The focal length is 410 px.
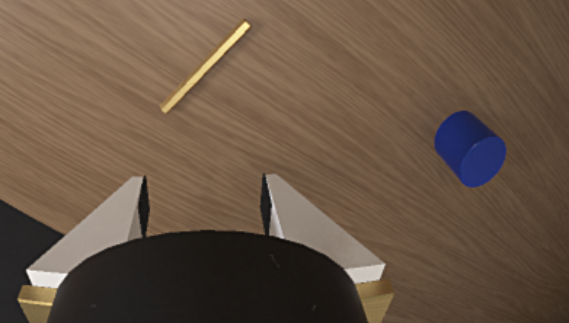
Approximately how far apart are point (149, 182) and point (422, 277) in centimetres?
29.1

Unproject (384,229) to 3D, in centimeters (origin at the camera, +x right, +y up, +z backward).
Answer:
(8.8, -6.0, -35.3)

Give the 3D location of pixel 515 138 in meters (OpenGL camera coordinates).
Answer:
(0.207, 0.011, -0.331)

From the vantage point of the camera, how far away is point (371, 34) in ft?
0.832

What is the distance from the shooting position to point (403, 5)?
0.809ft

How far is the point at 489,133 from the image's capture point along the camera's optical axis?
0.893 ft

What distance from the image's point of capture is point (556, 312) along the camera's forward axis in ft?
1.889

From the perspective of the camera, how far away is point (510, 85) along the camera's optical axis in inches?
11.77

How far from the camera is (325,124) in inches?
11.15

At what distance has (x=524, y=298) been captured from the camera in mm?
505

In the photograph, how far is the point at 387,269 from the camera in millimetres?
387
